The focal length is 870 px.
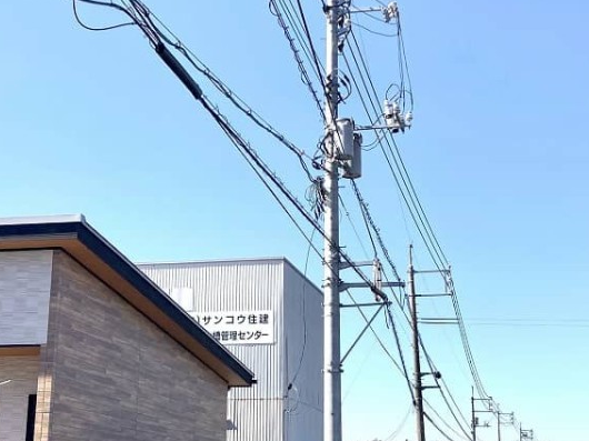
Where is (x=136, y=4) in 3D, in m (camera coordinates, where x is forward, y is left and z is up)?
(8.51, 1.56, 2.11)

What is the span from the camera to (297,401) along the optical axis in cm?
2672

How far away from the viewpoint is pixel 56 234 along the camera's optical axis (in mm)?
12235

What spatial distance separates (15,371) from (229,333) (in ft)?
42.3

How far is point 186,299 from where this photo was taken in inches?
1069

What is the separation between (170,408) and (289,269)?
10.2 metres

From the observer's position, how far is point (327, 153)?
17.6 metres

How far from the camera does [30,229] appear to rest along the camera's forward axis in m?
12.3

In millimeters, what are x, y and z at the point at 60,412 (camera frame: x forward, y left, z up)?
(12229, 3367, -2768)

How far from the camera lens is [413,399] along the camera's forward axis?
28688 mm

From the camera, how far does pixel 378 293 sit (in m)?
20.2

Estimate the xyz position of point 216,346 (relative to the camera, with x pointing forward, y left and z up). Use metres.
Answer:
(19.10, 1.75, -2.80)

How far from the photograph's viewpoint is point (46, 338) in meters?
12.3

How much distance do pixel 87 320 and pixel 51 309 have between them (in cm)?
114

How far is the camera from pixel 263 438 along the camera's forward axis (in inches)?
997
